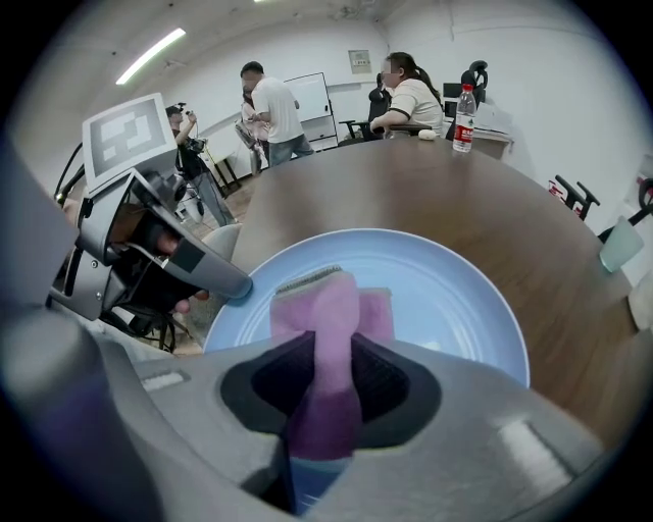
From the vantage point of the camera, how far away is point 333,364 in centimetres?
9.7

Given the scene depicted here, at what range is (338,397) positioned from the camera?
9.2 cm

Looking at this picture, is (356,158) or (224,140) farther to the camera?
(224,140)

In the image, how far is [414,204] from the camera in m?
0.22

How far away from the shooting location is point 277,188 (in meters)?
0.38

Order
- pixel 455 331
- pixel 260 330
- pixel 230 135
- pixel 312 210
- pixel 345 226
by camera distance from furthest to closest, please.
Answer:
1. pixel 230 135
2. pixel 312 210
3. pixel 345 226
4. pixel 260 330
5. pixel 455 331

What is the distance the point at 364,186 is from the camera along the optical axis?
0.932 ft

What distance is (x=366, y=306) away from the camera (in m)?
0.12

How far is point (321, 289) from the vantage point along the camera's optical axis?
0.12 meters

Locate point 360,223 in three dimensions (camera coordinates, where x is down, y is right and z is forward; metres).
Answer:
(-0.048, 0.047, 0.213)

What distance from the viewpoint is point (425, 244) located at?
0.13 meters

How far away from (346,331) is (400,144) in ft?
2.12

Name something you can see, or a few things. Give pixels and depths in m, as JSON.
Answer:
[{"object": "plate", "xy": [438, 296], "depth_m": 0.118}, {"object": "cloth", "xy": [324, 316], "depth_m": 0.110}]

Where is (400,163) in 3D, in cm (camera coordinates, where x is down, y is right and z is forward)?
(-23.8, 18.4, 33.6)

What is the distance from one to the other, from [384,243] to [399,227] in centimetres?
6.4

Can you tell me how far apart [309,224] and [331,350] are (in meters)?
0.18

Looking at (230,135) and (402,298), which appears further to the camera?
(230,135)

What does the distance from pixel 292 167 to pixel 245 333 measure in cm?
51.1
